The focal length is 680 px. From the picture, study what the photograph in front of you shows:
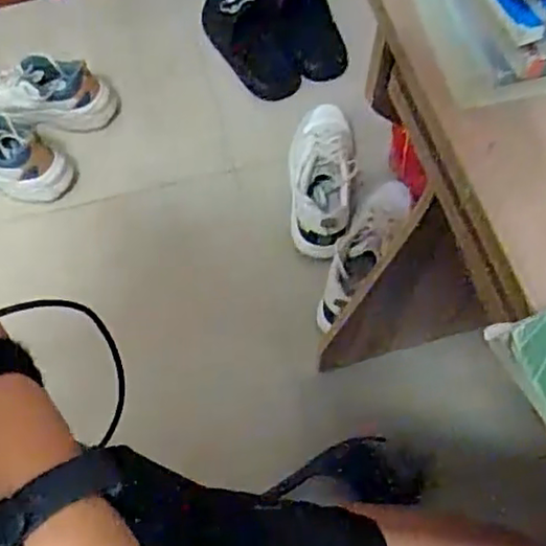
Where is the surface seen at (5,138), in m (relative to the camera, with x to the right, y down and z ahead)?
(-0.447, -0.223, 1.127)

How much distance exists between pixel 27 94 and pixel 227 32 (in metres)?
0.397

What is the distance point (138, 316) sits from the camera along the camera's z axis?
130.7cm

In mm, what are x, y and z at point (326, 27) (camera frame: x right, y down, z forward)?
(98, -455, 1301)

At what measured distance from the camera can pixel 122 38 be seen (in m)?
1.366

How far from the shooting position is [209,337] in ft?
4.395

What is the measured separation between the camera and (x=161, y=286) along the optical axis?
50.78 inches

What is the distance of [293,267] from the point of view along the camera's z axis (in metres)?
1.273

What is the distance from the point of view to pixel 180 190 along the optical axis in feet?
3.935

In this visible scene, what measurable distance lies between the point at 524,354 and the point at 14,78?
1123mm

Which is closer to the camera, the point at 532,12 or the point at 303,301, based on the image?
the point at 532,12

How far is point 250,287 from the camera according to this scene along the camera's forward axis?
4.261 ft

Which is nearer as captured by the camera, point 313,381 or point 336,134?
point 336,134

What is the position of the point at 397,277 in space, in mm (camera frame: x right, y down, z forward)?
(153, 7, 846)

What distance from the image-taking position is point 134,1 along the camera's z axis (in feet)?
4.684

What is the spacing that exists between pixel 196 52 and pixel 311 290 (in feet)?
1.645

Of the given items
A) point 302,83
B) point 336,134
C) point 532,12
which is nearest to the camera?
point 532,12

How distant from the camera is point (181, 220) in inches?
48.29

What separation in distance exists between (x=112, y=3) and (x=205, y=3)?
0.213 m

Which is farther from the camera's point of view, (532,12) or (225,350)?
(225,350)

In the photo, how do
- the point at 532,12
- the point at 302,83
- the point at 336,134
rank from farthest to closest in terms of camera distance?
the point at 302,83 > the point at 336,134 > the point at 532,12

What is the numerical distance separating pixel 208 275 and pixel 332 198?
320mm

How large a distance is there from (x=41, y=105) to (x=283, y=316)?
0.580 metres
